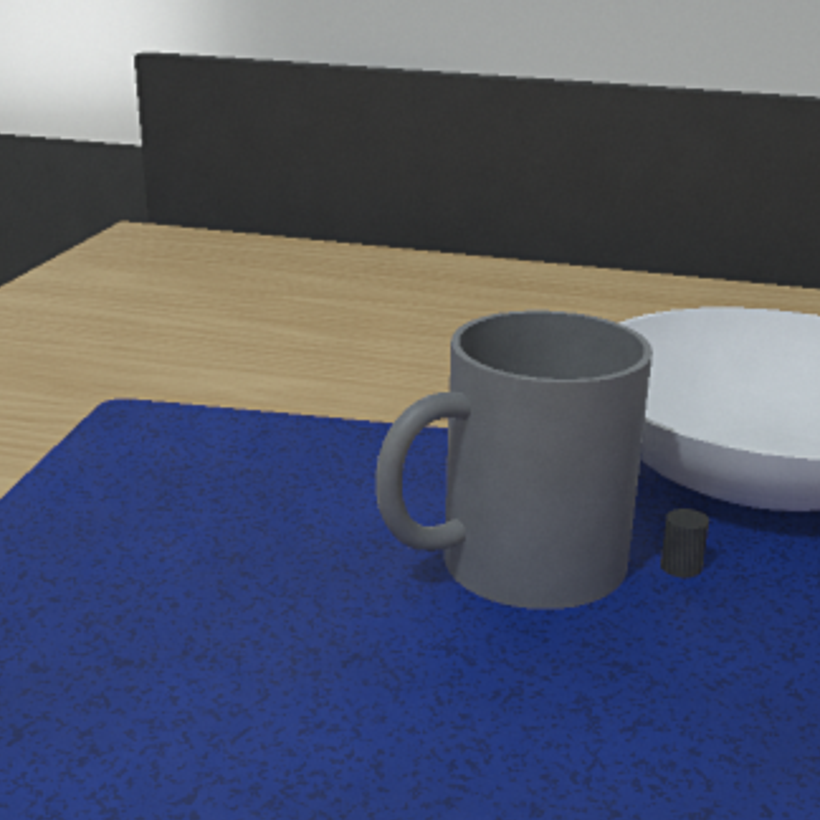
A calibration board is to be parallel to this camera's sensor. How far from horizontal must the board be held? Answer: 66 degrees
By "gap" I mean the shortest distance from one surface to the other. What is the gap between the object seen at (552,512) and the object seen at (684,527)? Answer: 1.4cm
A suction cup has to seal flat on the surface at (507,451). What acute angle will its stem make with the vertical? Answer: 90 degrees
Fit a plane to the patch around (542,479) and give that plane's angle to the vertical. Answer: 0 degrees
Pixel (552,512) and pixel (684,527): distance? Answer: 6.7cm
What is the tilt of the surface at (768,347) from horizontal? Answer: 58 degrees
